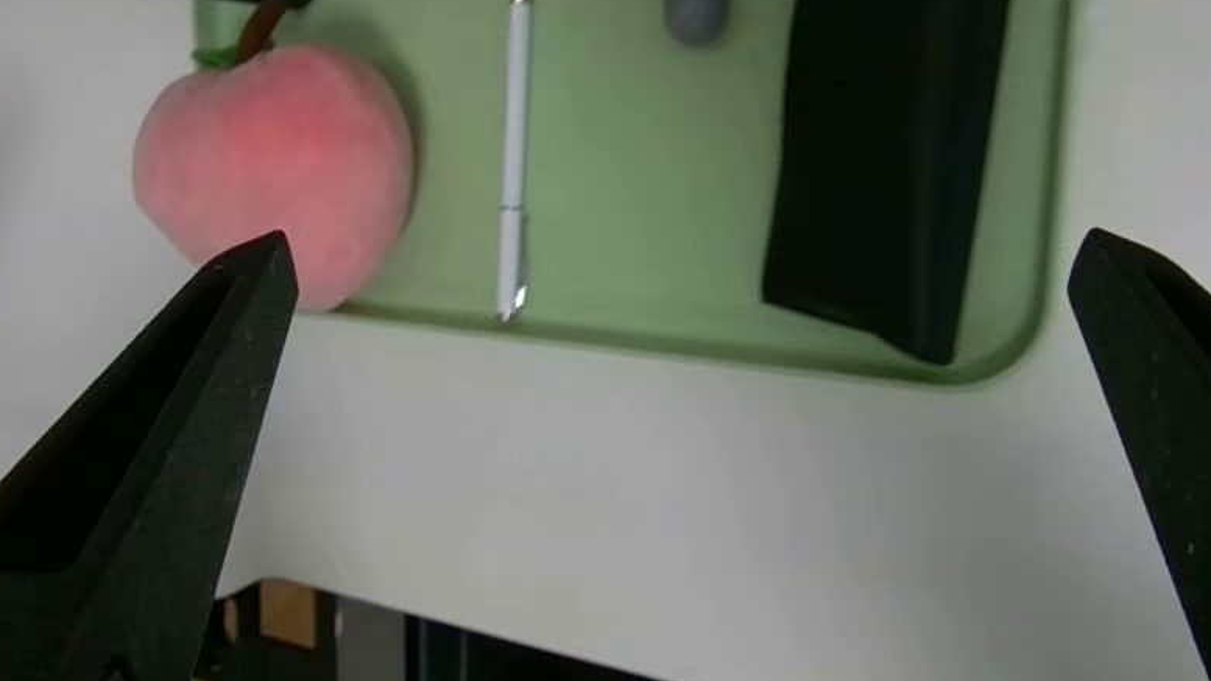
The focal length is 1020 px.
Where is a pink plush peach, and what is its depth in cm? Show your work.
Location: (276, 134)
Edges: (152, 105), (404, 218)
Size in the image = sqrt((404 - 152)**2 + (218 - 105)**2) = 276 px
Real size ~ 10.6 cm
Depth = focal length * real size / size in the image = 1020 * 10.6 / 276 = 39.2 cm
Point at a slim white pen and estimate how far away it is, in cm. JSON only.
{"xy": [511, 290], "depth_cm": 42.4}
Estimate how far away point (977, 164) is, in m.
0.327
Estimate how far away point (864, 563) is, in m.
0.379
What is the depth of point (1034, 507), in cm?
35.0
